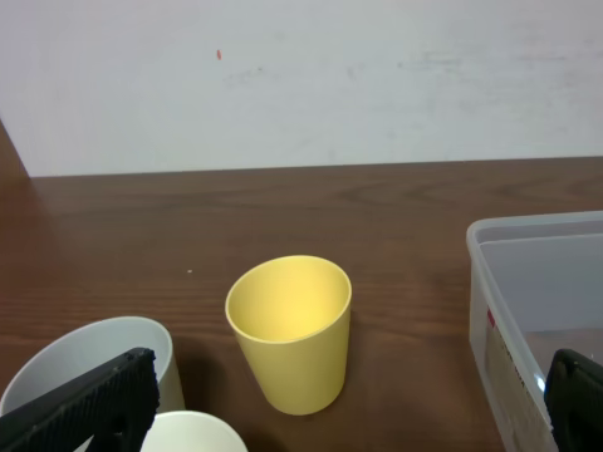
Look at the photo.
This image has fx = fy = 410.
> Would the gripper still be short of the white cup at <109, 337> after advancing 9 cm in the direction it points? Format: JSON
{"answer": true}
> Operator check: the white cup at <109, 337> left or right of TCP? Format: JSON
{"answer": "left"}
